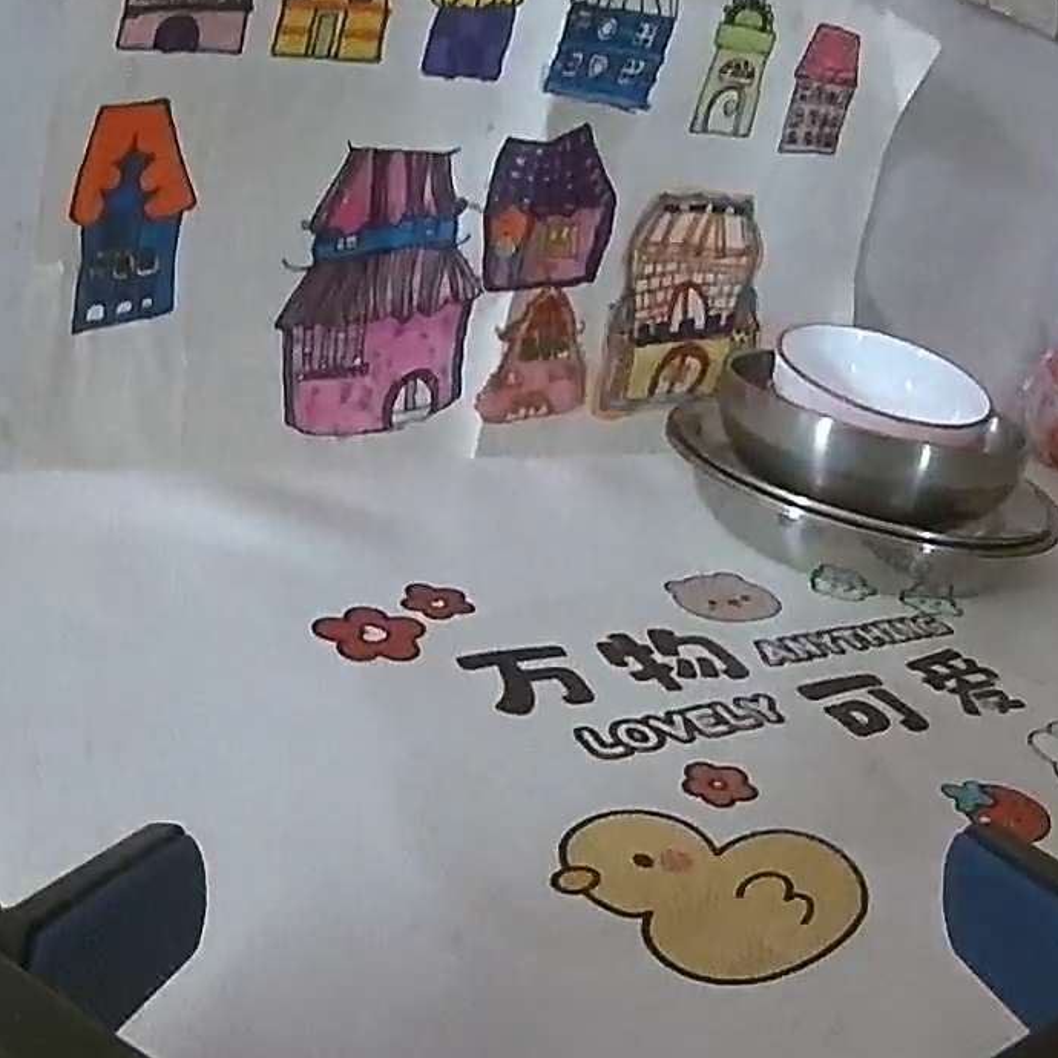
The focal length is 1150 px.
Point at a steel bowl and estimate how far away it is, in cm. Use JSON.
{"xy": [871, 474], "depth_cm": 38.7}
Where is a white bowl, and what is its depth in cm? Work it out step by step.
Pixel: (864, 377)
Edges: (776, 353), (990, 414)
Span in pixels = √((990 − 776)² + (414 − 353)²) = 223 px
True span ≈ 8.6 cm
Depth = focal length × true span / span in pixels = 1150 × 8.6 / 223 = 44.3 cm
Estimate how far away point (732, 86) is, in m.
0.456
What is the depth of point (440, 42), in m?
0.384
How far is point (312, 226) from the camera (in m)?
0.393
